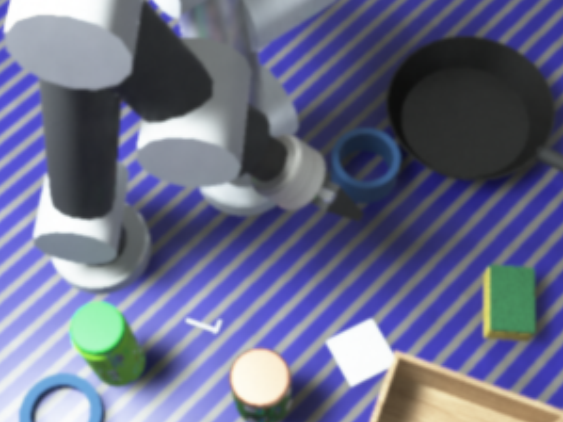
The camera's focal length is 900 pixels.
If I'm looking through this camera, how far away is the can at pixel (260, 387)? Round it. Answer: 1.1 m or so.
Who's farther from the camera here, the jar at pixel (108, 343) or the spot at (407, 132)? Answer: My answer is the spot at (407, 132).
Are the camera and the spot at (334, 275) separated by more than 2.7 m? Answer: no
Could you estimate how far the spot at (63, 10) is from the camera? Round it. Answer: Depth: 0.7 m.
Please identify which of the spot at (558, 370) and the spot at (336, 6) is nearest the camera. Answer: It looks like the spot at (558, 370) is nearer.
